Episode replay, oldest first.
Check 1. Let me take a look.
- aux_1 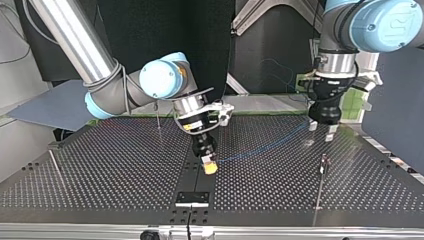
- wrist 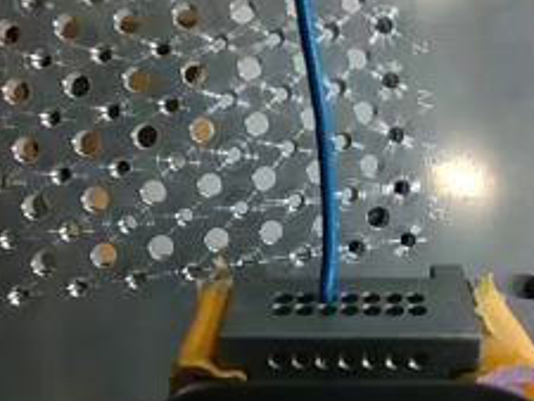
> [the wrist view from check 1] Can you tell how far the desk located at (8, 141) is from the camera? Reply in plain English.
It's 26cm away.
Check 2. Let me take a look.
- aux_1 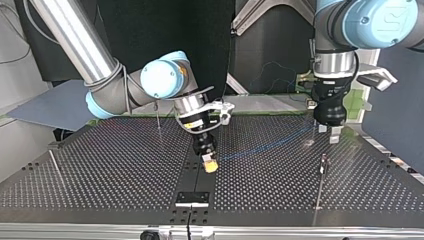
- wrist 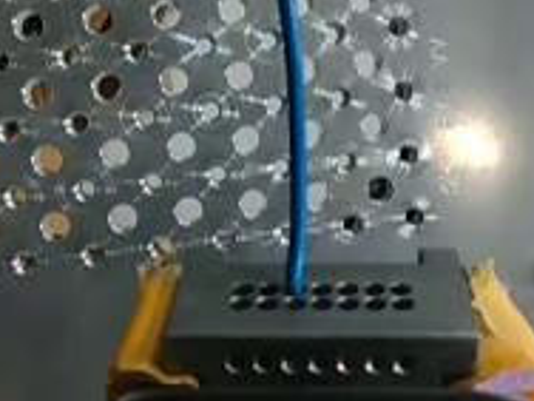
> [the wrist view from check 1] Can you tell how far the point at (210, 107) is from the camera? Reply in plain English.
About 26cm.
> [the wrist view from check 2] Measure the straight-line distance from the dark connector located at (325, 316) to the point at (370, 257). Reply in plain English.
It's about 16cm.
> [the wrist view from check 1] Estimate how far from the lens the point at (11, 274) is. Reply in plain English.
I'd estimate 26cm.
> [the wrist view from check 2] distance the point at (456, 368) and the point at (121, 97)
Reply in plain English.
Just about 17cm.
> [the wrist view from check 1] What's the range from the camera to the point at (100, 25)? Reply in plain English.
It's about 26cm away.
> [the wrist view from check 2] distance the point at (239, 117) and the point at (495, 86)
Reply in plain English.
It's about 8cm.
